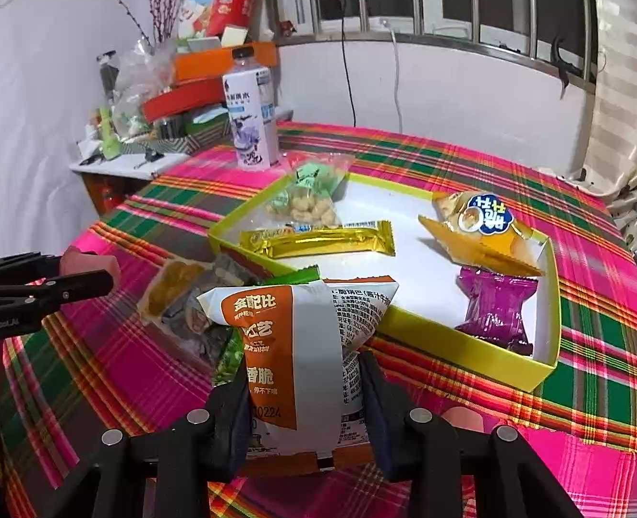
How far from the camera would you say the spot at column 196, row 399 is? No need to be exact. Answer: roughly 6 in
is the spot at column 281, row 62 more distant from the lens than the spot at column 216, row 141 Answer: yes
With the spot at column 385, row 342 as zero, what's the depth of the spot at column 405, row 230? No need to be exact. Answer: roughly 3 in
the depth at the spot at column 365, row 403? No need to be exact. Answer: roughly 4 in
